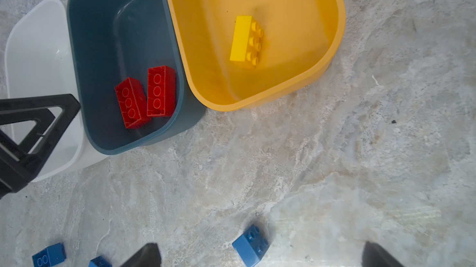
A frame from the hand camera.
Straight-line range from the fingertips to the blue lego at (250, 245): 16 cm.
